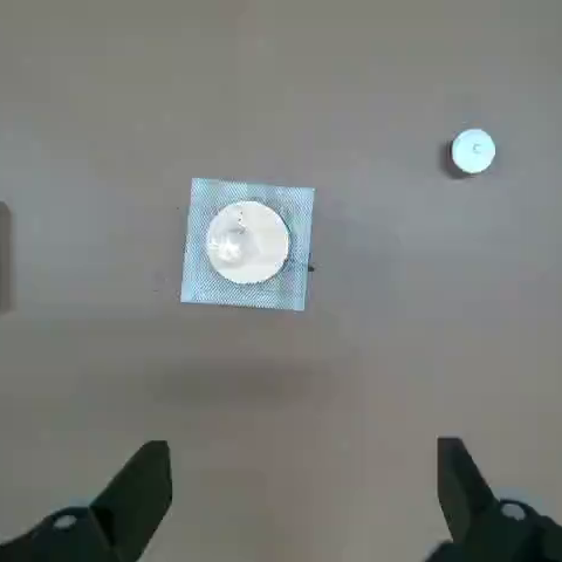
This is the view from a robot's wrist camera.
Question: Tell me if the small white cap at 473,149 is wider than 7 centimeters. (Y/N)
Answer: N

Question: Need depth of the small white cap at 473,149 from the camera. I need it in cm.
Answer: 55.1 centimeters

